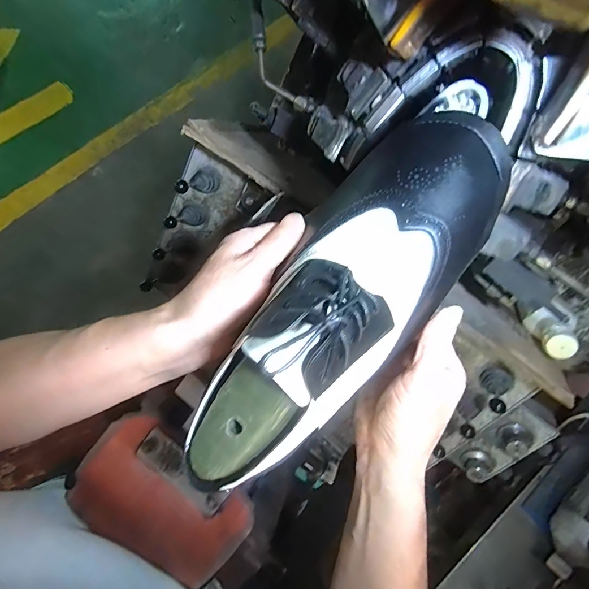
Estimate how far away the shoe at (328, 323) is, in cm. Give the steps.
Edge pixels: (481, 117), (202, 488)
Physical size across the view: about 29.0 cm
Size in pixels = sqrt((481 - 202)^2 + (488 - 117)^2) = 464 px
Focal length: about 370 px
Distance = focal length * physical size / size in pixels = 370 * 29.0 / 464 = 23.1 cm
